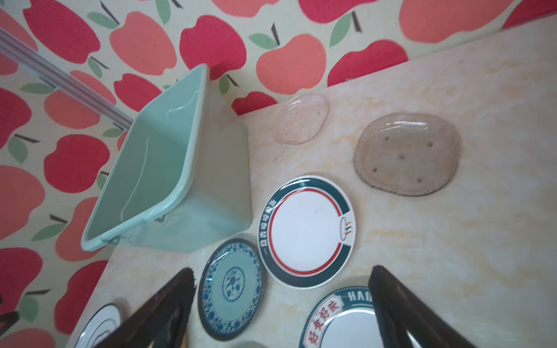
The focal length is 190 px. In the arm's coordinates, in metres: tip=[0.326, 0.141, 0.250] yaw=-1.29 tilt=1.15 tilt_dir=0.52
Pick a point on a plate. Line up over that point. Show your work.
Plate: at (306, 236)
Spot straight below the gripper: (361, 301)
Error right in the image: about -0.073 m
Error up in the image: about 0.095 m
Image right, in the arm's axes = (cos(yaw), sin(yaw)) = (cos(-1.29), sin(-1.29)) = (0.277, -0.961)
Image up, in the arm's axes = (-sin(yaw), cos(yaw)) = (0.961, 0.277)
Move = error right * image right + error up * image up = -0.073 * (0.277, -0.961) + 0.095 * (0.961, 0.277) = (0.071, 0.096) m
New position = tip + move = (0.326, 0.141) + (0.071, 0.096) = (0.397, 0.237) m
Distance to move = sqrt(0.071^2 + 0.096^2) = 0.119 m
Lined up already (within 0.02 m)? 0.119 >= 0.02, so no
